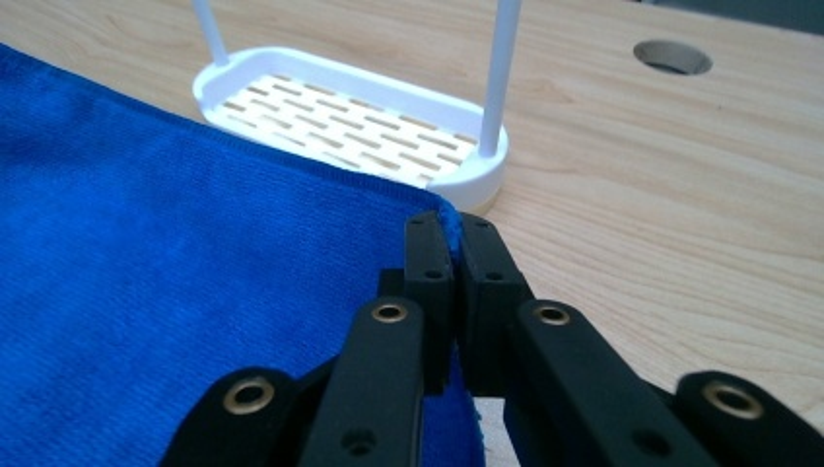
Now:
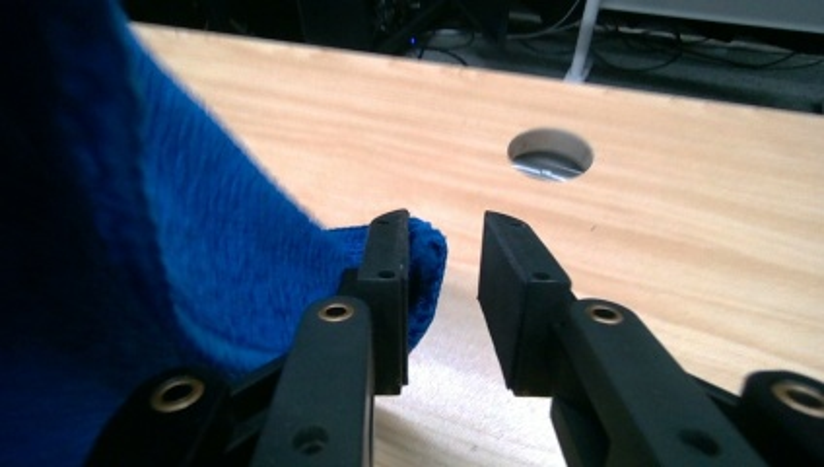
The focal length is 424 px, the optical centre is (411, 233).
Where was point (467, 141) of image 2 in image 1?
[594, 41]
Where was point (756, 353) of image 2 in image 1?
out of view
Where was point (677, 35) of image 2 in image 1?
hidden
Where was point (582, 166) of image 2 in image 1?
[701, 69]
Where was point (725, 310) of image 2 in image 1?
out of view
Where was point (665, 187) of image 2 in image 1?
[781, 88]
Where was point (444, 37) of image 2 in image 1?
hidden
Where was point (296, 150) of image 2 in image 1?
[438, 32]
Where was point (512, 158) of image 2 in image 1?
[637, 57]
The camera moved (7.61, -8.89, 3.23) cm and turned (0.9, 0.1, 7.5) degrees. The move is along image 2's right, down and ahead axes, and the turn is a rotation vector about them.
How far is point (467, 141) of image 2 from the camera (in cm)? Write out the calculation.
Match in image 1: (594, 41)
Lens distortion: small
Without the rotation = (594, 41) rotated by (-0.9, -0.1, -7.5) degrees = (566, 27)
Parallax in y = 27 - 141 = -114 px
Pixels from centre = 27 - 233 = -206 px
Depth = (focal length · move down - pixels from centre · move ahead) / parallax = (424 · (-8.89) - (-206) · 3.23) / (-114) = (-3769.36 - (-665.38)) / (-114) = -3103.98 / (-114) = 27.2 cm
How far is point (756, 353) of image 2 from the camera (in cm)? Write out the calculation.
Match in image 1: out of view, so can't triangulate
Depth by eye ≈ 16.5 cm
